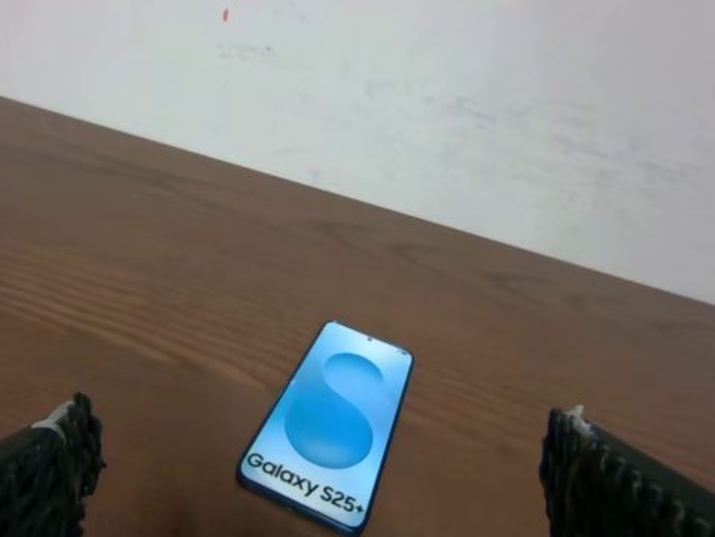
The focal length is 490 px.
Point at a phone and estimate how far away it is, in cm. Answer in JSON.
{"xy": [313, 457], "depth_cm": 27.6}
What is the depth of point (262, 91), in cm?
56.5
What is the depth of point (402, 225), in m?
0.586
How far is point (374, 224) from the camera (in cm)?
57.0
